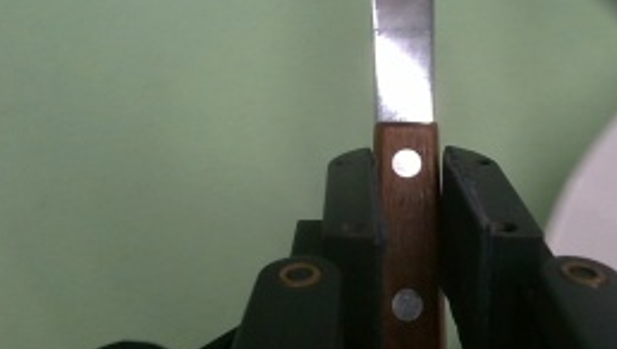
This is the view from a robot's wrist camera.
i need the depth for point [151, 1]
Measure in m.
approx. 0.202 m
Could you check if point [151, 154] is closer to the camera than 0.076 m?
no
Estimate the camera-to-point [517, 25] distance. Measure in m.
approx. 0.180 m
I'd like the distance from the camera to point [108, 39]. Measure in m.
approx. 0.200 m
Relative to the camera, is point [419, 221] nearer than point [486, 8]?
yes
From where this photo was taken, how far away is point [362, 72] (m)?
approx. 0.183 m
